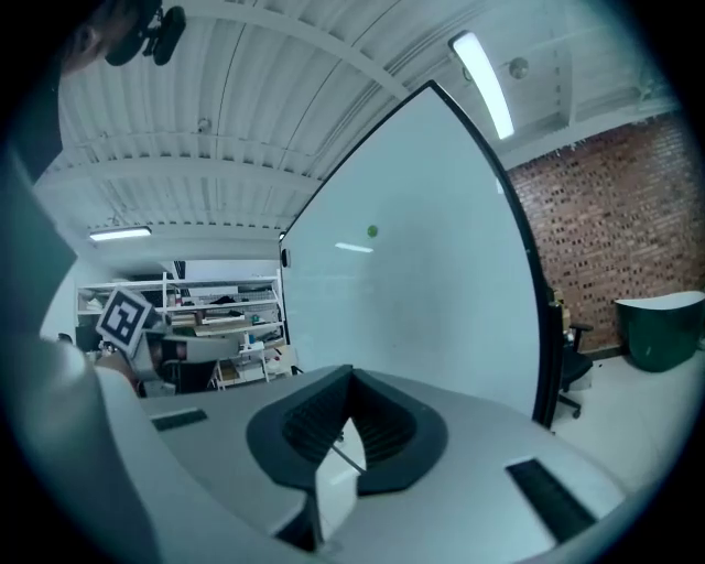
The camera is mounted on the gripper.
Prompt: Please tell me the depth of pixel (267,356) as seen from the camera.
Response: 9 feet

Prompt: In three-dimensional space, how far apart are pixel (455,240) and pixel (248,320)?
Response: 10 feet

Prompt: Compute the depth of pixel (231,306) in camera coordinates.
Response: 8 feet

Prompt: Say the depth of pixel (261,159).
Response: 5 feet

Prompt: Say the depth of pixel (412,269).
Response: 1 foot

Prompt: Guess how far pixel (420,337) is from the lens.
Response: 1 foot

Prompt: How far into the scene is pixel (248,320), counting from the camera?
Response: 8 feet

